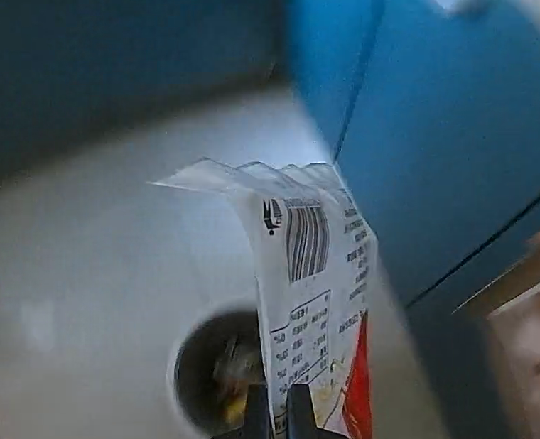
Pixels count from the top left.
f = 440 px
What depth would a depth sensor at the camera report for the spot at pixel (384, 169), in centimetres? Digits only.
65.1

How far is the spot at pixel (13, 202) from where the picture was taken, in centimetres? Digits only.
99.0

Camera distance of the spot at pixel (437, 211), in centimetres? Digits only.
54.2

the spot at pixel (504, 8) or the spot at pixel (398, 74) nearer to camera
spot at pixel (504, 8)

Distance, the spot at pixel (13, 202) to the spot at pixel (398, 74), in centimetres? Digits only.
96.7

Where along the depth axis is the spot at pixel (445, 323), counting from the camera, in centimetres? Digits only.
60.3

Work out how far the spot at pixel (379, 47) is from the camera's viewpoint. (in centimetres) Digits only.
54.0

